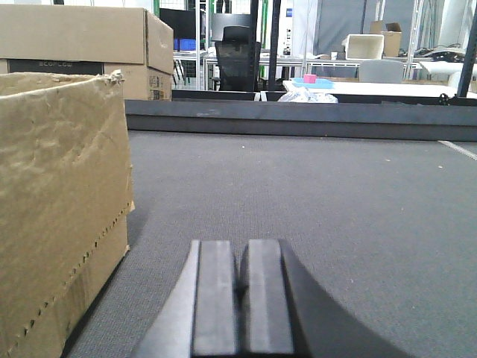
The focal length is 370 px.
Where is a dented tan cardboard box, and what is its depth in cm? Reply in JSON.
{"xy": [59, 193], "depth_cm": 25.5}
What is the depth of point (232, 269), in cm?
9.8
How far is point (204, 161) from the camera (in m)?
0.74
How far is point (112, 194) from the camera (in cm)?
35.7
